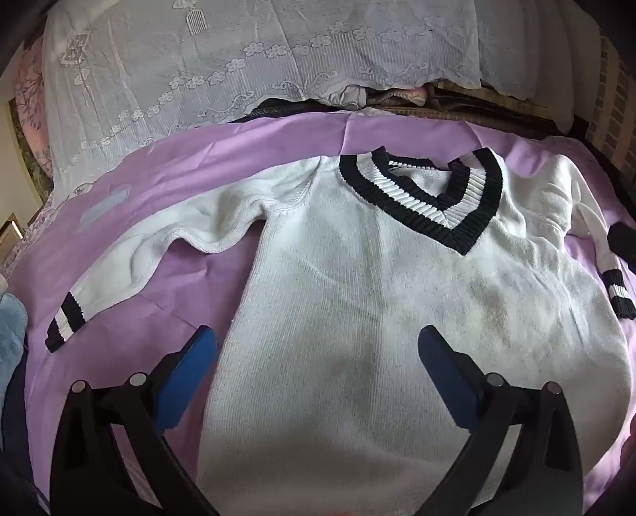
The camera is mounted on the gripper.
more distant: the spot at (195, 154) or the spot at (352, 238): The spot at (195, 154)
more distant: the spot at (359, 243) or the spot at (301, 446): The spot at (359, 243)
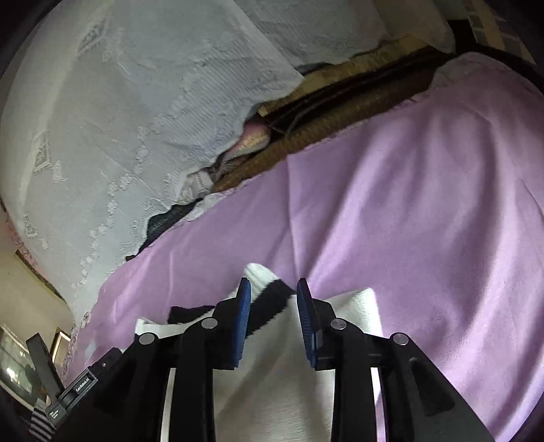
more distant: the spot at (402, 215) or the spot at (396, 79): The spot at (396, 79)
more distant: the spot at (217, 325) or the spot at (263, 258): The spot at (263, 258)
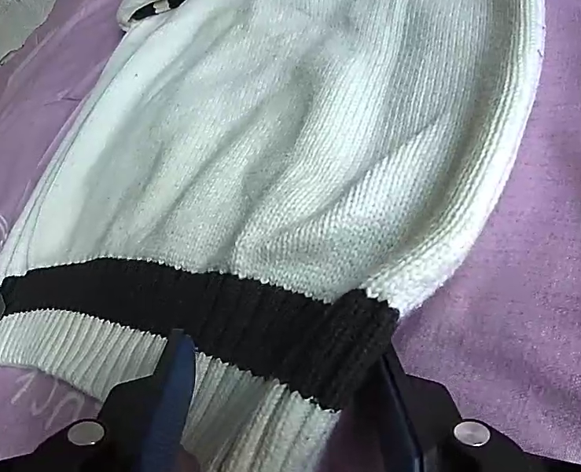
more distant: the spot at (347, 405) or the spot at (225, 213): The spot at (225, 213)
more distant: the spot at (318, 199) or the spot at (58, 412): The spot at (58, 412)
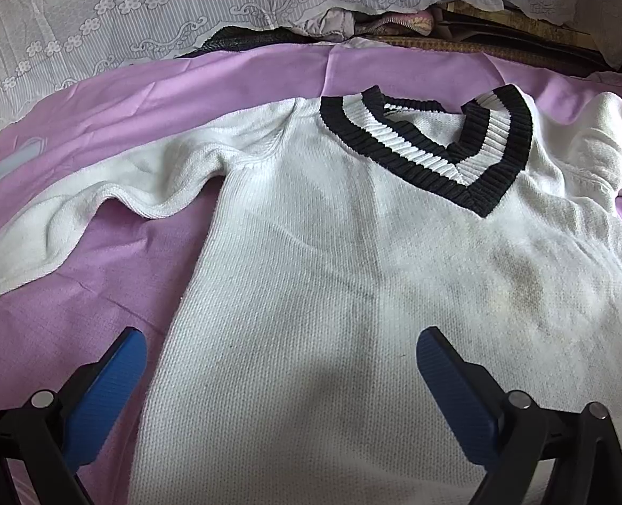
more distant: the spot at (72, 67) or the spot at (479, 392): The spot at (72, 67)
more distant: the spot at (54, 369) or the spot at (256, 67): The spot at (256, 67)
